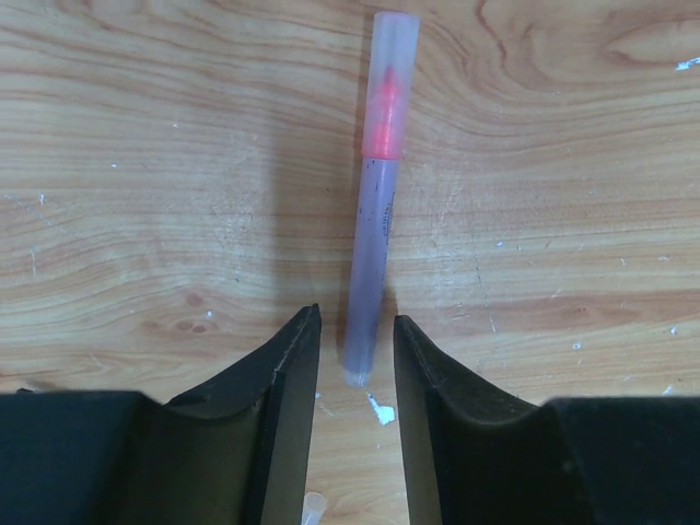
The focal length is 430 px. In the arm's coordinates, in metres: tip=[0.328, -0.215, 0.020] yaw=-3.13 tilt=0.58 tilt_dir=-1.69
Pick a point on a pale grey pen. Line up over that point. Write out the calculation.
Pale grey pen: pixel (377, 209)
Spot straight below the gripper: (354, 319)
Error right in the image ≈ 0.006 m
Error up in the image ≈ 0.040 m
Image right, in the arm's axes = (cos(yaw), sin(yaw)) = (cos(-3.13), sin(-3.13)) = (-1.000, -0.012)
Image up, in the arm's axes = (-sin(yaw), cos(yaw)) = (0.012, -1.000)
Move = error right × image right + error up × image up = 0.006 × (-1.000, -0.012) + 0.040 × (0.012, -1.000) = (-0.006, -0.040) m
Goal = tip + move = (0.328, -0.215) + (-0.006, -0.040) = (0.322, -0.255) m
Distance to move = √((-0.006)² + (-0.040)²) = 0.040 m
Lined up already (within 0.02 m)? 0.040 ≥ 0.02, so no
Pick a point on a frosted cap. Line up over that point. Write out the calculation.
Frosted cap: pixel (391, 66)
Spot straight below the gripper: (354, 319)
Error right in the image ≈ 0.009 m
Error up in the image ≈ 0.081 m
Image right, in the arm's axes = (cos(yaw), sin(yaw)) = (cos(-3.13), sin(-3.13)) = (-1.000, -0.012)
Image up, in the arm's axes = (-sin(yaw), cos(yaw)) = (0.012, -1.000)
Move = error right × image right + error up × image up = 0.009 × (-1.000, -0.012) + 0.081 × (0.012, -1.000) = (-0.008, -0.081) m
Goal = tip + move = (0.328, -0.215) + (-0.008, -0.081) = (0.320, -0.296) m
Distance to move = √((-0.008)² + (-0.081)²) = 0.081 m
Lined up already (within 0.02 m)? 0.081 ≥ 0.02, so no
